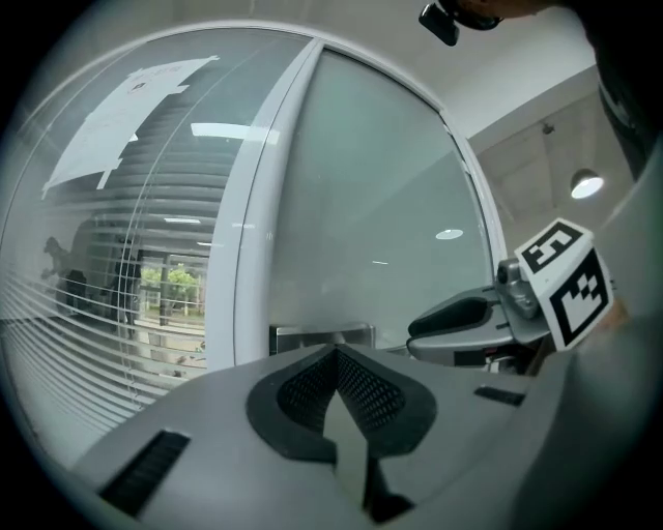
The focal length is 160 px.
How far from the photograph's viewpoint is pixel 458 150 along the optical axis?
0.642m

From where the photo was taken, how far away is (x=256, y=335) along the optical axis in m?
0.159

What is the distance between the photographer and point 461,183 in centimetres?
58.2

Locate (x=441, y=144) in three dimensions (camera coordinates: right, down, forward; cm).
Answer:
(53.7, -59.9, 56.1)

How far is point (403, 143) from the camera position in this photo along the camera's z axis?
0.420 metres

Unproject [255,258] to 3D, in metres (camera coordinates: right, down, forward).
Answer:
(-0.090, -0.008, 0.171)

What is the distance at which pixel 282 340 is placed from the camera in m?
0.199

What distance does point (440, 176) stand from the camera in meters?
0.486

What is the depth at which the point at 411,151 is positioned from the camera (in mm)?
431

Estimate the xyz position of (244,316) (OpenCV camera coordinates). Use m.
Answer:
(-0.098, 0.057, 0.157)

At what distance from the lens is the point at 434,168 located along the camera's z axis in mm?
476

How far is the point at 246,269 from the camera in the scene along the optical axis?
0.165 meters
